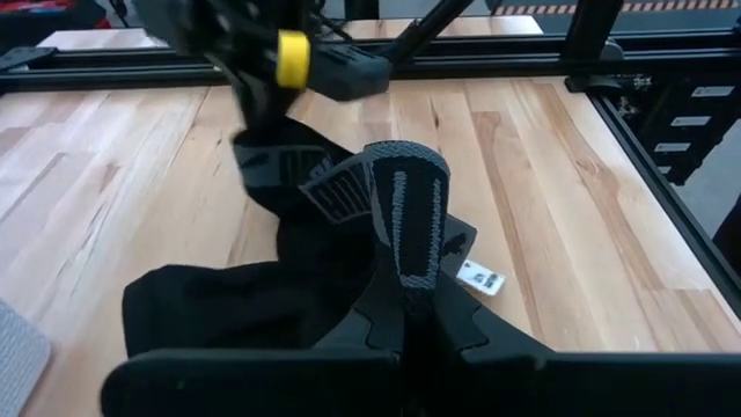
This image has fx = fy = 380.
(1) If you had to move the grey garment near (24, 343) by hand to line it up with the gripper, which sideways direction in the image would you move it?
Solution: right
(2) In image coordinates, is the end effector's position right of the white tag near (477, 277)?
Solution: no
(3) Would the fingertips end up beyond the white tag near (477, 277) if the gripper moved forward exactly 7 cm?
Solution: no
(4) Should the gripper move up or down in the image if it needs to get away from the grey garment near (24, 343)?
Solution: up
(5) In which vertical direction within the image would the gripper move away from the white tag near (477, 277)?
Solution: up
